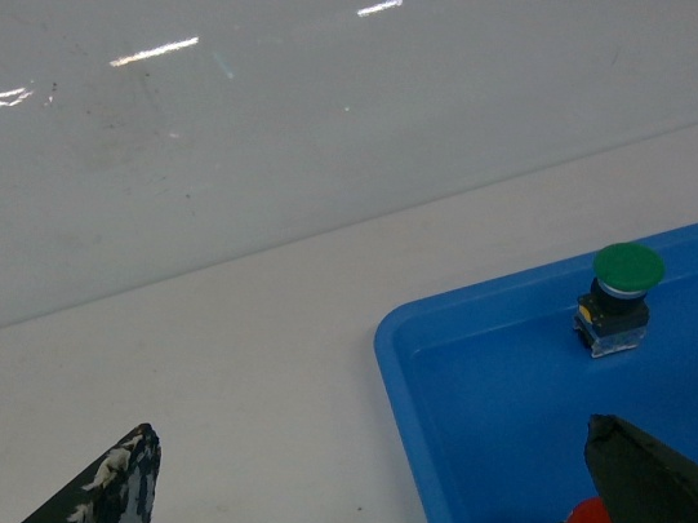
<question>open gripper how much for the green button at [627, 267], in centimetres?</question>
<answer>3.8 centimetres</answer>
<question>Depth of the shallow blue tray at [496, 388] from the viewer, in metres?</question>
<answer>0.357 metres</answer>
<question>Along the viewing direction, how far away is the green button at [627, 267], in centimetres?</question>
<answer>30.8 centimetres</answer>
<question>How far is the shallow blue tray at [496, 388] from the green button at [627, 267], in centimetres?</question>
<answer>11.1 centimetres</answer>
